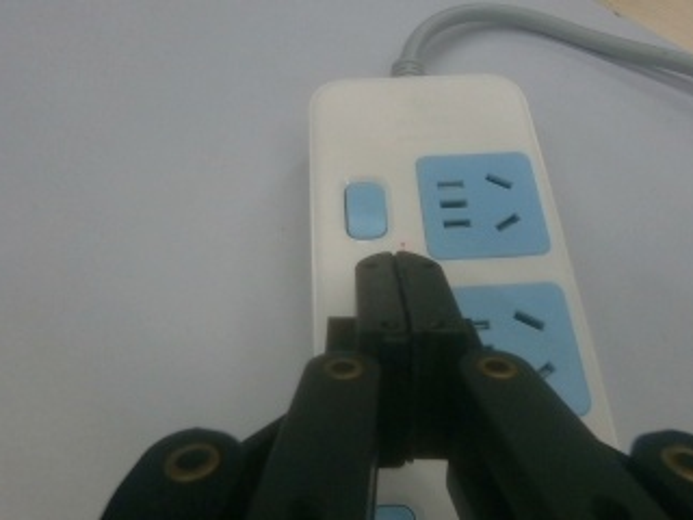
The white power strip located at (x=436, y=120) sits 14.7 centimeters from the camera.
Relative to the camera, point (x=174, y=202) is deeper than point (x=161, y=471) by 11.6 centimeters.
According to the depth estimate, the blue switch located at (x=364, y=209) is 13.5 centimeters from the camera.
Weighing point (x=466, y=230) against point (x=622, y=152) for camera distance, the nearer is point (x=466, y=230).
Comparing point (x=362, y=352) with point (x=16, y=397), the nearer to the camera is point (x=362, y=352).
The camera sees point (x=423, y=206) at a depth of 13.4 centimeters.
